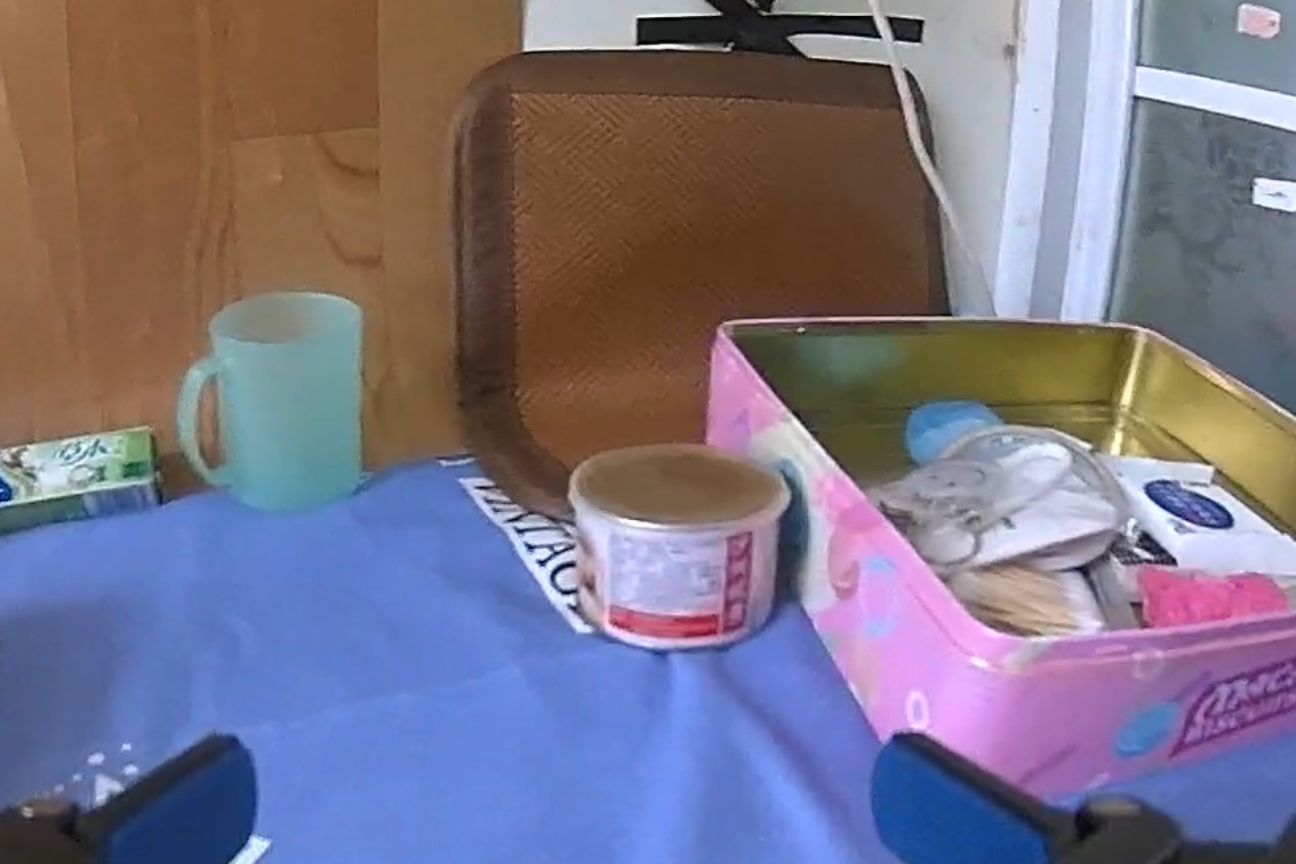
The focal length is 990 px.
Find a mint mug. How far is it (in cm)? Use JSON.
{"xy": [286, 355], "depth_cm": 46.5}
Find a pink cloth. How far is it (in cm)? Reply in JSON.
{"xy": [1174, 600], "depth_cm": 33.2}
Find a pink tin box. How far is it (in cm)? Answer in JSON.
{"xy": [858, 564], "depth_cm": 34.4}
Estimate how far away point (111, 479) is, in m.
0.49
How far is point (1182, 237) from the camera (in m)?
0.59
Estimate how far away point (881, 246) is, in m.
0.66
